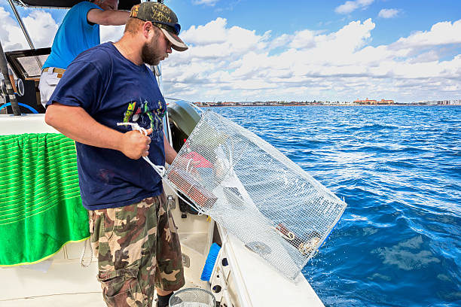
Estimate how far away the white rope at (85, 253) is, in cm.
215.4
